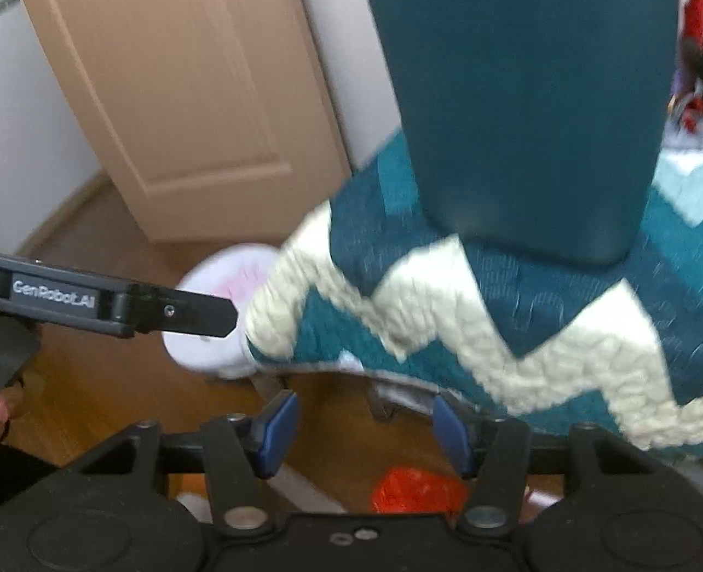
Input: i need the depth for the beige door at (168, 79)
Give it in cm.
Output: approx. 77.3 cm
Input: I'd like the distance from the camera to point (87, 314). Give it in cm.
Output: approx. 11.7 cm
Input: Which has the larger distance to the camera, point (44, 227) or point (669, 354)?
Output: point (44, 227)
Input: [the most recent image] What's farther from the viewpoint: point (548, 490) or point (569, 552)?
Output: point (548, 490)
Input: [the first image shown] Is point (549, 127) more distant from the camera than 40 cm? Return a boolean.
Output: false
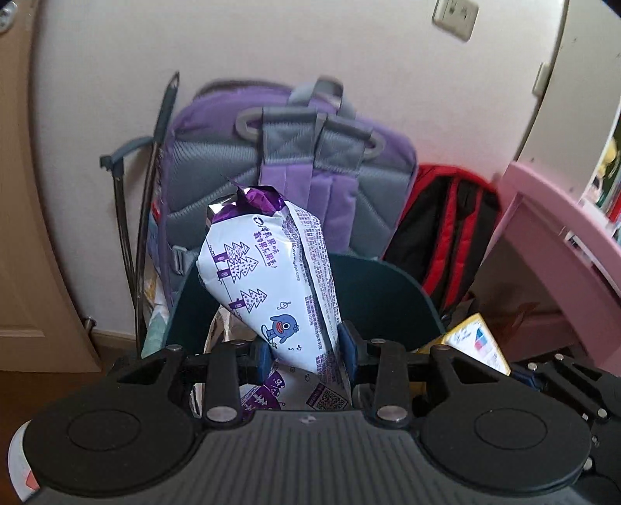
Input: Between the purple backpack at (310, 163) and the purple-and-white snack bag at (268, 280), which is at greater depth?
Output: the purple backpack
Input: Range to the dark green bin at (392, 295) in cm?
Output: approx. 29.4 cm
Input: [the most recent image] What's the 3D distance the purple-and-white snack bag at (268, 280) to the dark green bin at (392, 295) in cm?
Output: approx. 21.3 cm
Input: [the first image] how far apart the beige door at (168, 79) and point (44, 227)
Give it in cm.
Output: approx. 159.7 cm
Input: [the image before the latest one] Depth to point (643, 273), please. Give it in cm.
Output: approx. 25.6 cm
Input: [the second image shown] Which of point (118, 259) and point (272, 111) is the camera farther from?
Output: point (118, 259)
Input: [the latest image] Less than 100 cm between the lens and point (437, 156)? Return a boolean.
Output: true
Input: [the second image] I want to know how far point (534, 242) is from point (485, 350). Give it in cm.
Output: approx. 49.3 cm
